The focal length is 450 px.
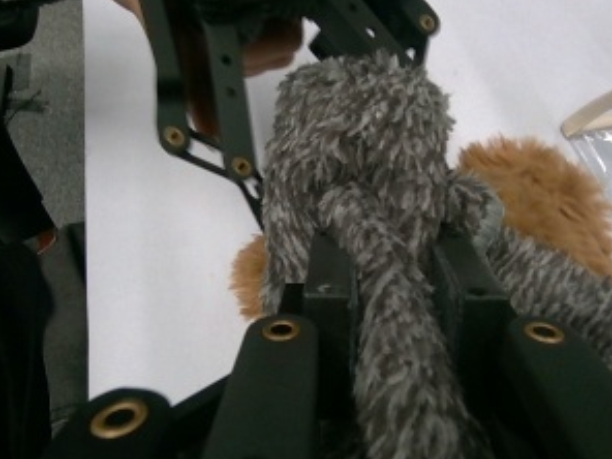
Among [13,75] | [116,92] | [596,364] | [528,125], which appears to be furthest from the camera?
[13,75]

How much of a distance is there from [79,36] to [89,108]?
4.167 feet

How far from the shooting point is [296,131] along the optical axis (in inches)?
4.10

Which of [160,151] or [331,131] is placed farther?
[160,151]

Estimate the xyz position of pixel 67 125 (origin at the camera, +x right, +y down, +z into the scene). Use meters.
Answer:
(-0.616, -0.271, 1.206)

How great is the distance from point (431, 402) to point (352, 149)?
0.052 meters

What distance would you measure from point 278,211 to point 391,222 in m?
0.026

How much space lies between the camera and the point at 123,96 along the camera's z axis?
1.037 feet

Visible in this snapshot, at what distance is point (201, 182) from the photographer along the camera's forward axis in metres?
0.279

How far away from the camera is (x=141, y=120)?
305mm

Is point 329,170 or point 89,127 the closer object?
point 329,170

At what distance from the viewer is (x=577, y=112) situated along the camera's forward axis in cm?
26.7

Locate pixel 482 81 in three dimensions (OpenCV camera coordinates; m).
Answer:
(0.125, -0.104, 0.306)

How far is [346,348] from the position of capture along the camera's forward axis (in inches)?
2.89

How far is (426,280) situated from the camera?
86 millimetres

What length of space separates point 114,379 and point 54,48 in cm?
141.3

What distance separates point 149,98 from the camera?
31.5 centimetres

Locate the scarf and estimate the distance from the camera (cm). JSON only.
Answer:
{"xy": [389, 288], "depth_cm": 7.8}
